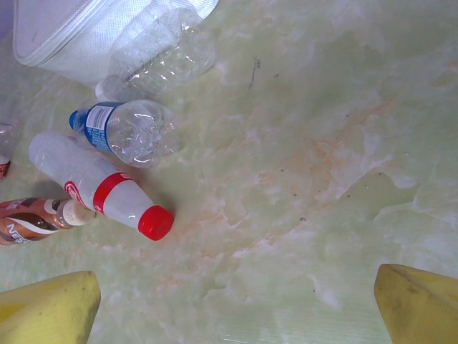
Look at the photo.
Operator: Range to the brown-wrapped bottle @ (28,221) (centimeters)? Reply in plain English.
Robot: I'd say 33.0 cm.
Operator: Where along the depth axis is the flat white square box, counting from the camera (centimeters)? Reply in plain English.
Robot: Close to 26.0 cm.
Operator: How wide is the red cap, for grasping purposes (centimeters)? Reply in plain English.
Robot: I'd put it at 3.1 cm.
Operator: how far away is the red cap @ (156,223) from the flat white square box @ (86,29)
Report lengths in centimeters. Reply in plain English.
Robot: Somewhere around 19.4 cm.
